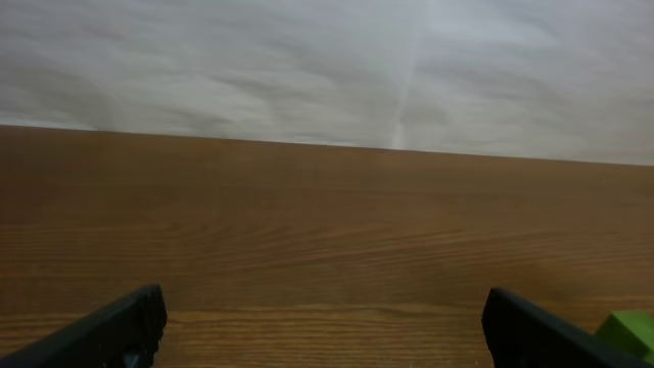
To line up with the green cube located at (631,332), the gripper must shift right.
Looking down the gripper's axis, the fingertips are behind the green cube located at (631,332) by 3.4 inches.
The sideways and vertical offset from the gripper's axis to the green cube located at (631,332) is 7.6 inches right and 4.0 inches down.
